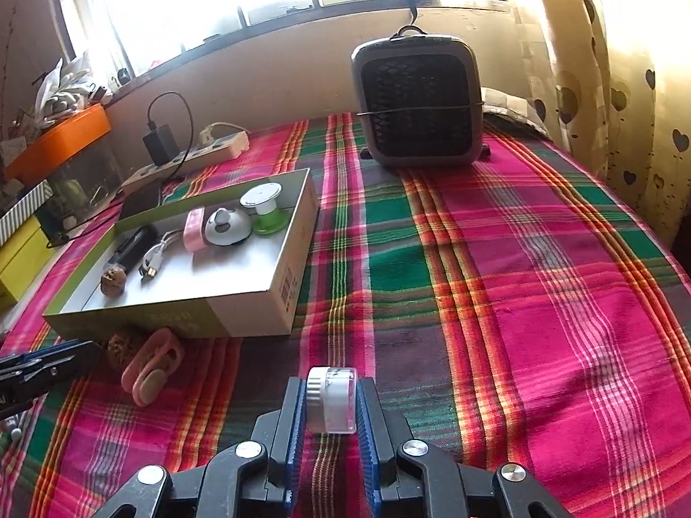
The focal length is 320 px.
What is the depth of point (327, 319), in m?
0.181
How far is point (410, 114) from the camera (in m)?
0.247
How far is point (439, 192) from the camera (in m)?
0.253
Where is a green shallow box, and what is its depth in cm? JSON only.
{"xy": [246, 316], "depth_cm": 17.2}
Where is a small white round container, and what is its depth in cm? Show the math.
Position in the image: (332, 400)
Edges: (330, 433), (332, 367)
Span in pixels = √((332 − 330)² + (433 − 367)²) = 66 px
Real span ≈ 2.5 cm
Distance = focal length × real span / span in pixels = 320 × 2.5 / 66 = 12.1 cm
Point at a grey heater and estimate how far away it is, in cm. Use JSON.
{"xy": [416, 102], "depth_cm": 23.7}
